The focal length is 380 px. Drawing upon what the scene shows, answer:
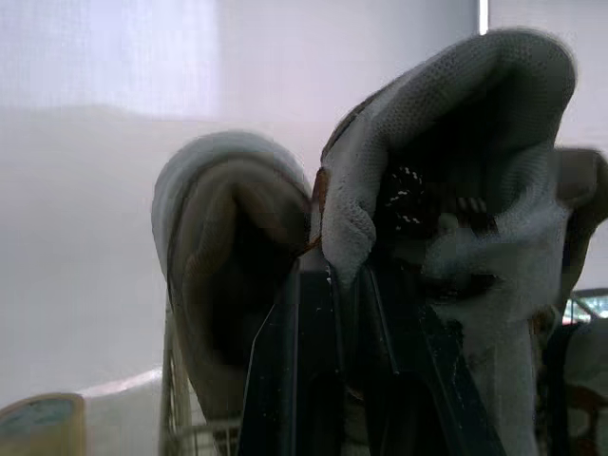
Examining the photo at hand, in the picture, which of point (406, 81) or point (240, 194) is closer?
point (406, 81)

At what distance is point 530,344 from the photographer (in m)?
0.09

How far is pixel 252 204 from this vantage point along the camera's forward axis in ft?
0.39

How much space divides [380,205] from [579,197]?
135mm

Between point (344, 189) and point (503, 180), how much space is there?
0.04m

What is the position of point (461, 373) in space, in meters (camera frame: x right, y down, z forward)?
(0.026, 0.024, 0.061)

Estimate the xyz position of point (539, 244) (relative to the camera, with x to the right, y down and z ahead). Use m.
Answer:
(0.050, 0.004, 0.078)

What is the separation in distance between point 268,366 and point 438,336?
30 millimetres

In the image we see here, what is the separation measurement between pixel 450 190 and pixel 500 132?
17mm

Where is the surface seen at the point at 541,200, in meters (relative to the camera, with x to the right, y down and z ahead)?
(0.051, -0.005, 0.081)

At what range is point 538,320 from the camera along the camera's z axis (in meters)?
0.09

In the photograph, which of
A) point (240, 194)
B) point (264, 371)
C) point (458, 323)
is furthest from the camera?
point (240, 194)

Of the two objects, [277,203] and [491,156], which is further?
[277,203]

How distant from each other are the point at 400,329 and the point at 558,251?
0.146 feet

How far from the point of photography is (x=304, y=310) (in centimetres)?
6.9

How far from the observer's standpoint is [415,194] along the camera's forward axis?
3.46 inches

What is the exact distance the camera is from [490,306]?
82 millimetres

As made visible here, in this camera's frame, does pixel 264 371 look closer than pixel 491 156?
Yes

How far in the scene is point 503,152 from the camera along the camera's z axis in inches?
3.38

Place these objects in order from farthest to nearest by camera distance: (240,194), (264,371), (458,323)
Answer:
(240,194)
(458,323)
(264,371)

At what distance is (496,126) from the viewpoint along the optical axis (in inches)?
3.29

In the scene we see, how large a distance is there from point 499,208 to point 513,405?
0.05 metres

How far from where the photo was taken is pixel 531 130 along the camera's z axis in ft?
0.26
